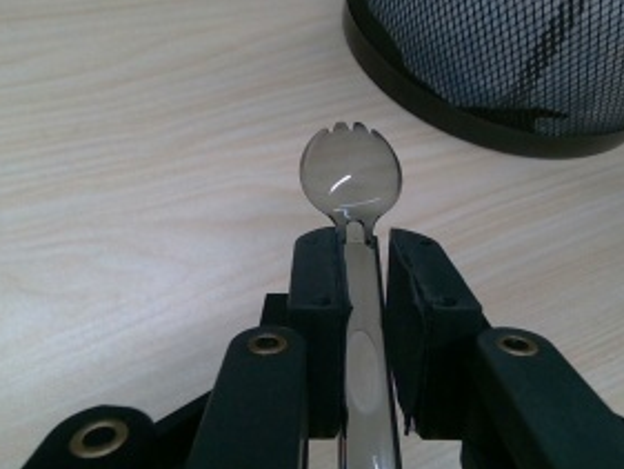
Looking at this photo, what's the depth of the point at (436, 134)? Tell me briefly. 23.8 centimetres, roughly.
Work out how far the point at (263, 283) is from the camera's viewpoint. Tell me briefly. It's 18.2 centimetres away.
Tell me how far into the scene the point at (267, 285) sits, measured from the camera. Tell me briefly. The point at (267, 285) sits about 18.2 centimetres away.
